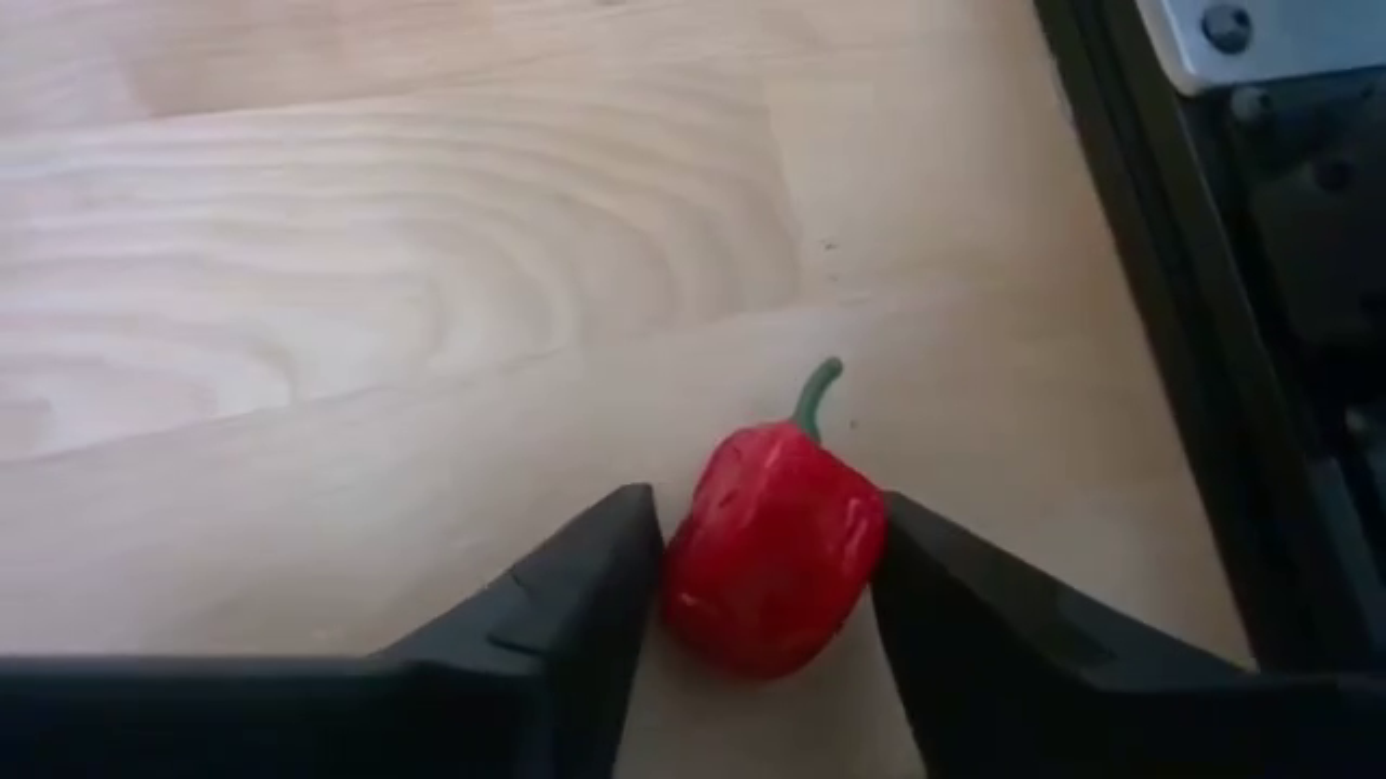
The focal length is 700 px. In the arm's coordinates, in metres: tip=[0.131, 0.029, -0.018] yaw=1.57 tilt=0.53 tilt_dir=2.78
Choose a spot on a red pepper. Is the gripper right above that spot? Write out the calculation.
Red pepper: pixel (772, 555)
Spot straight below the gripper: (764, 511)
Offset right in the image ≈ -0.006 m
Offset up in the image ≈ -0.005 m
Image right, in the arm's axes = (cos(yaw), sin(yaw)) = (cos(1.57), sin(1.57)) = (0.001, 1.000)
Image up, in the arm's axes = (-sin(yaw), cos(yaw)) = (-1.000, 0.001)
Move = offset right × image right + offset up × image up = -0.006 × (0.001, 1.000) + (-0.005) × (-1.000, 0.001) = (0.005, -0.006) m
Target = tip + move = (0.131, 0.029) + (0.005, -0.006) = (0.136, 0.023) m
Distance to move = √(0.005² + (-0.006)²) = 0.008 m
Lined up (within 0.02 m)? 0.008 < 0.02, so yes
